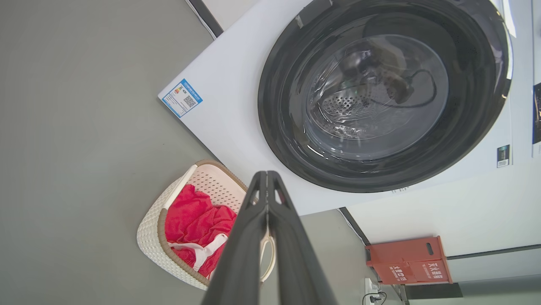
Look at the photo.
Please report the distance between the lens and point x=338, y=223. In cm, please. I'd say 124.4 cm.
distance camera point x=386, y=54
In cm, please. Maybe 42.5 cm.
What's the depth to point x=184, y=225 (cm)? Its depth is about 50.1 cm.
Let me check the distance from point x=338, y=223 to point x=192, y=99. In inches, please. Straight line: 43.1 in.
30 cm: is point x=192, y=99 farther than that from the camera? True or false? True
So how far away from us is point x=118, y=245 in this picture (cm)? That's 42.2 cm.
